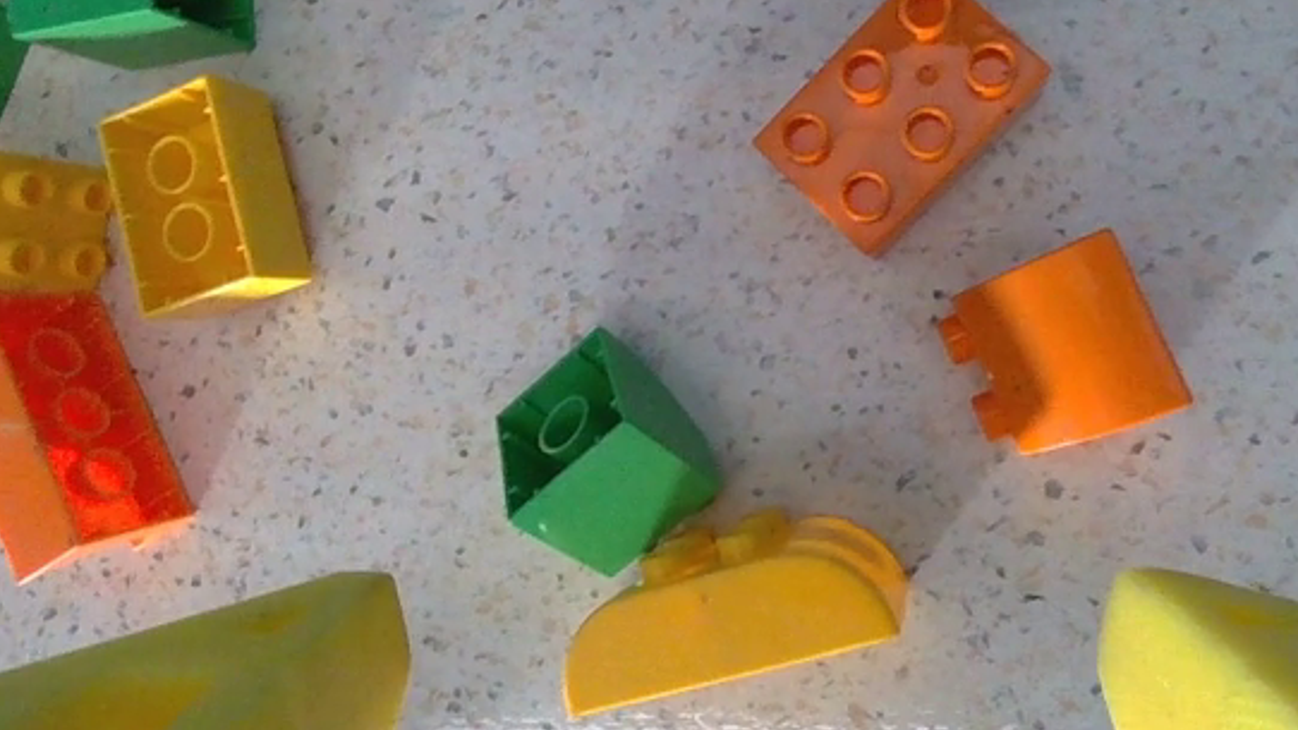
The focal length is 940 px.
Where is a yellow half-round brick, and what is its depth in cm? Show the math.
Position in the image: (736, 616)
Edge pixels: (575, 635), (899, 559)
Span in the image = √((899 - 575)² + (635 - 559)²) = 333 px
True span ≈ 6.4 cm
Depth = focal length · true span / span in the image = 940 · 6.4 / 333 = 18.1 cm
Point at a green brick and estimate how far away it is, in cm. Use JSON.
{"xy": [602, 453], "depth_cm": 17.3}
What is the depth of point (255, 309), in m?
0.228
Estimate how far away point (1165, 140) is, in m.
0.182
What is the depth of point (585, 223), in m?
0.209
